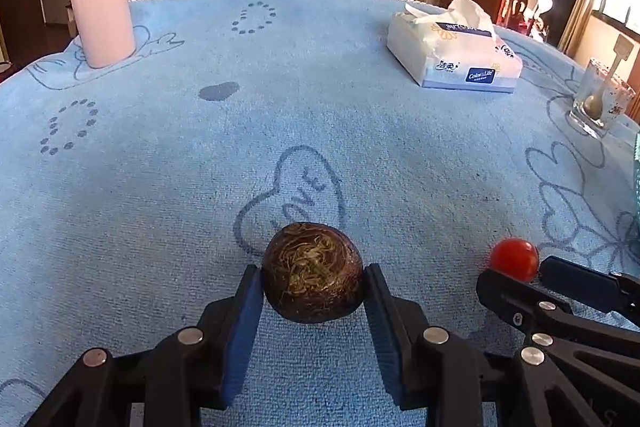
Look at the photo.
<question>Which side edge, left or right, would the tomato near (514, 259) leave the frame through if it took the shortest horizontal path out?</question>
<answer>right</answer>
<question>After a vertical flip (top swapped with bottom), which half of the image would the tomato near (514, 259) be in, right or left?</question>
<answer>right</answer>
